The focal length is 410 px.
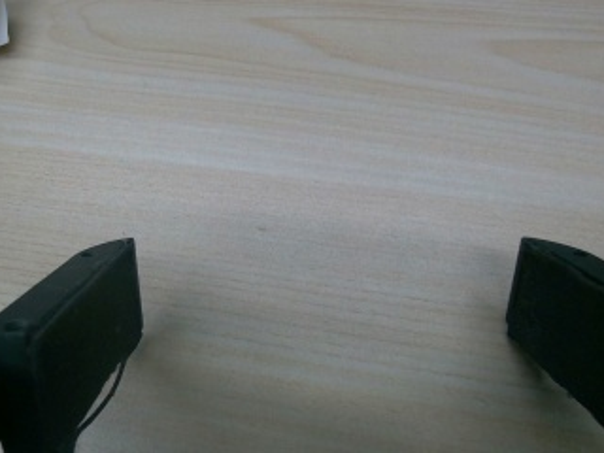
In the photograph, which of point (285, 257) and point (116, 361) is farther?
point (285, 257)

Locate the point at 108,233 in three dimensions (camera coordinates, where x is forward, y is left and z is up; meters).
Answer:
(0.114, 0.055, -0.002)

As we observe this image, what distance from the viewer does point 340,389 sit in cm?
9.5

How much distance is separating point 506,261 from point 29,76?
0.170 metres

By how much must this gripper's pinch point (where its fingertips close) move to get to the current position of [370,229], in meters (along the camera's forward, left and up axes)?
(0.001, -0.014, 0.006)

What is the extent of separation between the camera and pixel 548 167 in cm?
12.2

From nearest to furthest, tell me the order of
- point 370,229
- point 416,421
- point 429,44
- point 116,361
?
point 116,361 → point 416,421 → point 370,229 → point 429,44

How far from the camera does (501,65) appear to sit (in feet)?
0.466

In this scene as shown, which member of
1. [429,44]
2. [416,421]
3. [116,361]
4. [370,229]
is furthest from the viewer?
[429,44]

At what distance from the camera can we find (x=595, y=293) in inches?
2.57

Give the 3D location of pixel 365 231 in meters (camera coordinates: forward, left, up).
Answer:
(0.114, -0.017, -0.001)

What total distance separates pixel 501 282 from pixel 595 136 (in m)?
0.060

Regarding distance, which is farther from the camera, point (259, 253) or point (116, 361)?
point (259, 253)

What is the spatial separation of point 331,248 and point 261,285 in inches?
0.84

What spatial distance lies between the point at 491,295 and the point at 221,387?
0.070 m

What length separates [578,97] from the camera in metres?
0.135

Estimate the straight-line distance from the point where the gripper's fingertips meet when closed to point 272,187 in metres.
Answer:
0.023

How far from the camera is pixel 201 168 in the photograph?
0.124 m

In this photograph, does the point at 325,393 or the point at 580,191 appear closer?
the point at 325,393

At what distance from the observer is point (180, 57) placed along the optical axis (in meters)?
0.147

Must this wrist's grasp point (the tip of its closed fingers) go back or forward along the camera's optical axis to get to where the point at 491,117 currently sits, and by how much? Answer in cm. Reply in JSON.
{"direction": "forward", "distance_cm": 1.9}

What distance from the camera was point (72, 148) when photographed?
12.9 cm

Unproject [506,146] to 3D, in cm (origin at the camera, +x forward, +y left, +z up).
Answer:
(12.6, -6.2, 2.4)

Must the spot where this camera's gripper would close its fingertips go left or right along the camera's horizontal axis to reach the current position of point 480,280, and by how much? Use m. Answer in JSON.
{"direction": "right", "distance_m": 0.041}

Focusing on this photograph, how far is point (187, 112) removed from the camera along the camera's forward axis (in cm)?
13.5

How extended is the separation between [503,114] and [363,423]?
0.336 ft

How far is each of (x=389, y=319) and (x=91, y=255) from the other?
0.226 ft
